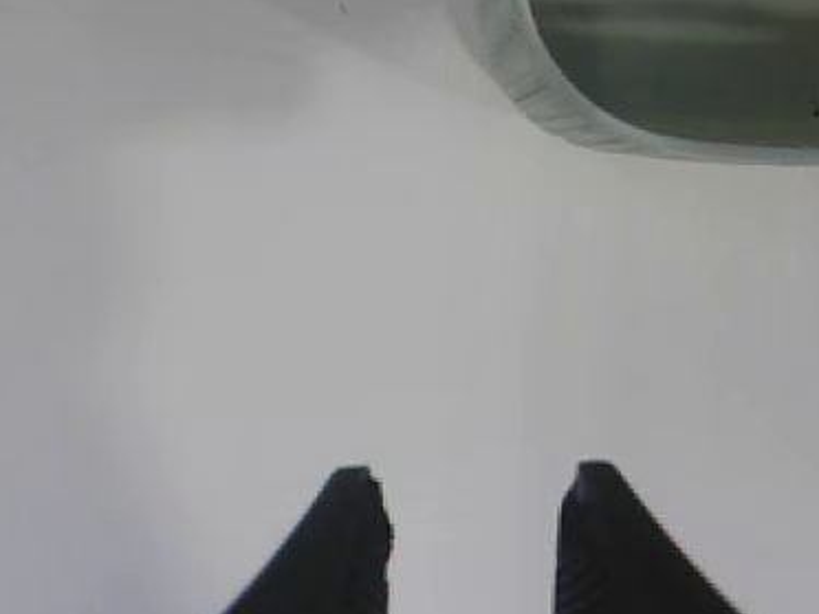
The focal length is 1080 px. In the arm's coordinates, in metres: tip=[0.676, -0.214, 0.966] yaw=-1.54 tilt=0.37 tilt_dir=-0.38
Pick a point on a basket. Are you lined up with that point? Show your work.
Basket: pixel (507, 25)
Going straight down, the gripper lands at: (355, 305)
Error right in the picture: about 0.028 m
Error up in the picture: about 0.068 m
Picture right, in the arm's axes = (cos(yaw), sin(yaw)) = (cos(-1.54), sin(-1.54)) = (0.031, -1.000)
Picture up, in the arm's axes = (-sin(yaw), cos(yaw)) = (1.000, 0.031)
Move = error right * picture right + error up * picture up = 0.028 * (0.031, -1.000) + 0.068 * (1.000, 0.031) = (0.069, -0.026) m
Goal = tip + move = (0.676, -0.214) + (0.069, -0.026) = (0.745, -0.240) m
Distance to move = sqrt(0.069^2 + (-0.026)^2) = 0.074 m
Lined up (within 0.02 m)? 0.074 >= 0.02, so no
